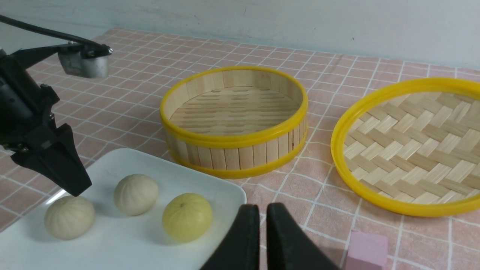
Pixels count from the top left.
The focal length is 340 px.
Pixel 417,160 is 0.016 meters above the table.
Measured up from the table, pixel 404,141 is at 0.020 meters.
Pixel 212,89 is 0.034 meters above the table.
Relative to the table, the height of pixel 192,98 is 0.036 meters.
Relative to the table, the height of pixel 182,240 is 0.017 meters.
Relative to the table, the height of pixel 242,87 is 0.028 meters.
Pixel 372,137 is 0.016 meters above the table.
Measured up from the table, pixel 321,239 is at 0.000 meters.
